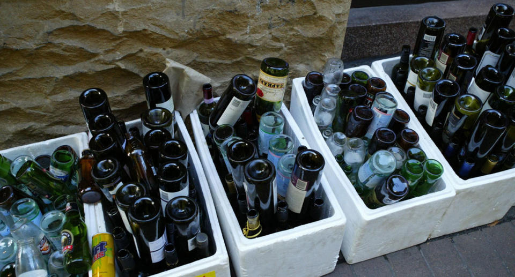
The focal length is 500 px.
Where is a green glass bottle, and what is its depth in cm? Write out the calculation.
Location: (75, 241)
Opposite edges: (70, 197), (78, 274)
Size in the image = sqrt((78 - 70)^2 + (274 - 197)^2) = 77 px
True size: about 19.2 cm
Distance = focal length * true size / size in the image = 500 * 19.2 / 77 = 124.7 cm
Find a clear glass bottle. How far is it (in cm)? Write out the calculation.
Location: (269, 129)
Opposite edges: (259, 155), (276, 112)
Size in the image = sqrt((276 - 259)^2 + (155 - 112)^2) = 46 px
True size: about 13.0 cm
Distance = focal length * true size / size in the image = 500 * 13.0 / 46 = 141.3 cm
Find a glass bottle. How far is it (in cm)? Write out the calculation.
Location: (149, 232)
Opposite edges: (143, 196), (155, 272)
Size in the image = sqrt((155 - 143)^2 + (272 - 196)^2) = 77 px
True size: about 18.0 cm
Distance = focal length * true size / size in the image = 500 * 18.0 / 77 = 116.9 cm
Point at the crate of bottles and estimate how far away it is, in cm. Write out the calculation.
Location: (361, 216)
Opposite edges: (298, 77), (409, 245)
Size in the image = sqrt((409 - 298)^2 + (245 - 77)^2) = 201 px
True size: about 56.5 cm
Distance = focal length * true size / size in the image = 500 * 56.5 / 201 = 140.5 cm
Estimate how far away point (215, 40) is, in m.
1.664
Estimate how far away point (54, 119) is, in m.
1.668
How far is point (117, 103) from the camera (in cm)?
169.6
